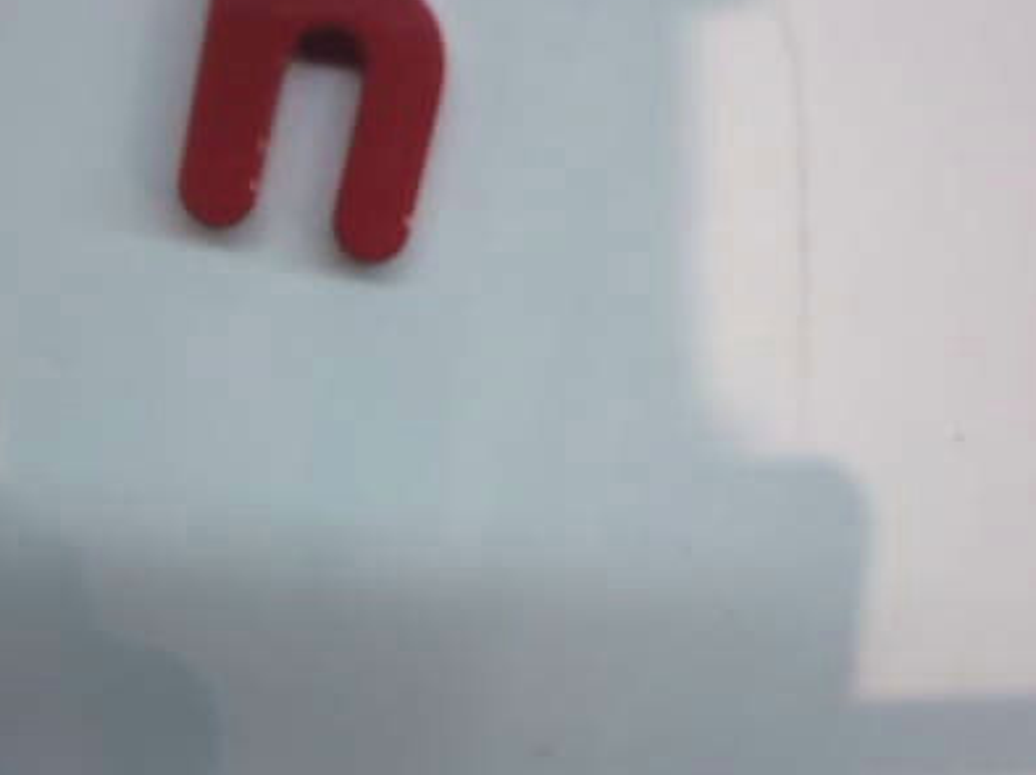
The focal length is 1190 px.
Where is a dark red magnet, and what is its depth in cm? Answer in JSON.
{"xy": [372, 22], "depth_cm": 10.2}
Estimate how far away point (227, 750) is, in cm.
12.7
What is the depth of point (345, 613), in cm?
12.3
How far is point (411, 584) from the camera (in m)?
0.123
